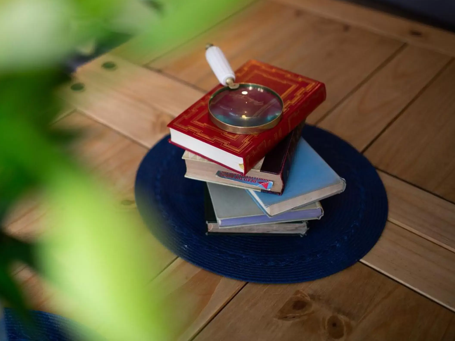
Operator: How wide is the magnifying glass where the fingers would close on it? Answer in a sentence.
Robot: A gripper closing on the magnifying glass needs an opening of about 8 cm.
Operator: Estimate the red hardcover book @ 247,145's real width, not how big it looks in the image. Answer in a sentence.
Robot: The real-world width of the red hardcover book @ 247,145 is close to 12 cm.
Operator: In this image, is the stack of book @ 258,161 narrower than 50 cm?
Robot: Yes
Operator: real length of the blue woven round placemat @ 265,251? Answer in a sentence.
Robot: From one end to the other, the blue woven round placemat @ 265,251 is roughly 35 cm.
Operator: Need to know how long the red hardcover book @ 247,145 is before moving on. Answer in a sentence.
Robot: Measured end to end, the red hardcover book @ 247,145 is approximately 21 cm.
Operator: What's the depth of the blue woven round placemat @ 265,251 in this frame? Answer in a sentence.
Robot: The blue woven round placemat @ 265,251 has a depth from the camera of 128 cm.
